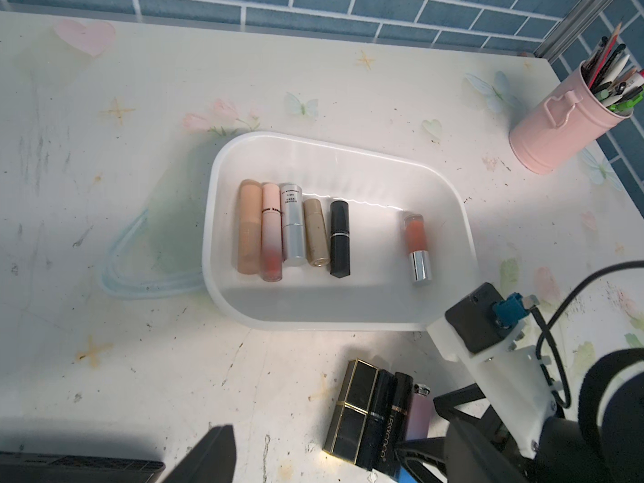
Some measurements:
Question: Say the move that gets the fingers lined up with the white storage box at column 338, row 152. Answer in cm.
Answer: 0.1 left; 3.9 up

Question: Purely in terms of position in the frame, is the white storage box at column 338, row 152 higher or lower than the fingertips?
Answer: higher

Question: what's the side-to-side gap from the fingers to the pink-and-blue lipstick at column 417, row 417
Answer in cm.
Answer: 7.1 right

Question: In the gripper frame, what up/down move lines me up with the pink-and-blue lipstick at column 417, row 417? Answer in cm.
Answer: 15.9 down

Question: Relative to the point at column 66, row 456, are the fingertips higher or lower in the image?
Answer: higher

